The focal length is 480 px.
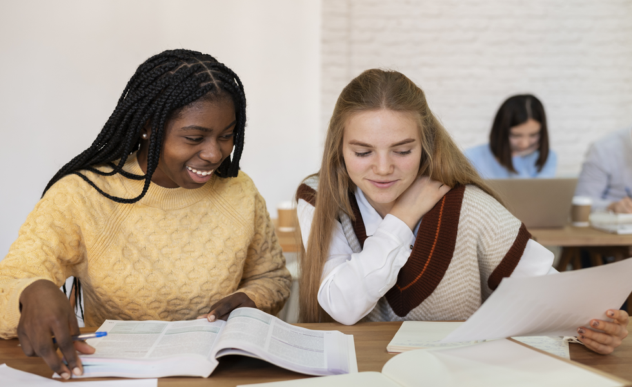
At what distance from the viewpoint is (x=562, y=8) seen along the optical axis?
3117mm

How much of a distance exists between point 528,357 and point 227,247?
69cm

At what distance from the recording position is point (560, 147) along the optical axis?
3227 millimetres

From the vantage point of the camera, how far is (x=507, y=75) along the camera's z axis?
3162mm

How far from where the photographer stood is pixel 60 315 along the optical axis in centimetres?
72

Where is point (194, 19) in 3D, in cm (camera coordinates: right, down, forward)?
(-65, -92, 255)

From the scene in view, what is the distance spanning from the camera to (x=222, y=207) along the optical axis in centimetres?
117

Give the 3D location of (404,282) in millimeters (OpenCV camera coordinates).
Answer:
(200, 202, 1091)

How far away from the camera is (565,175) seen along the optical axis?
3266 mm

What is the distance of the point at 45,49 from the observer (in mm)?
2197

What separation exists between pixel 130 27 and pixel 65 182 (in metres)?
1.61

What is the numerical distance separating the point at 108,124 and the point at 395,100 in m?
0.63

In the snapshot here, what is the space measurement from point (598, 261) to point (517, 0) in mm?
1809

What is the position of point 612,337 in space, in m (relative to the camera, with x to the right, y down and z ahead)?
(0.50, 0.24, 0.81)

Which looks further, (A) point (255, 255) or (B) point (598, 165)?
(B) point (598, 165)

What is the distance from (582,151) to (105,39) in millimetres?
2999

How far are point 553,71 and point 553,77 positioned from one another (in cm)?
4

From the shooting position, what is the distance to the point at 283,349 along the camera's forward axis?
0.77 m

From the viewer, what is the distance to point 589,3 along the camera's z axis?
10.2 ft

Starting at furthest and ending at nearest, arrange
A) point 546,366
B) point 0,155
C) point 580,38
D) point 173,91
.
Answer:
point 580,38 > point 0,155 > point 173,91 > point 546,366

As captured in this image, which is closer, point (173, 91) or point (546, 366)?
point (546, 366)

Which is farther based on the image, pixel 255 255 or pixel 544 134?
pixel 544 134

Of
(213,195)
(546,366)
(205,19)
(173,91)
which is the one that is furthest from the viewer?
(205,19)
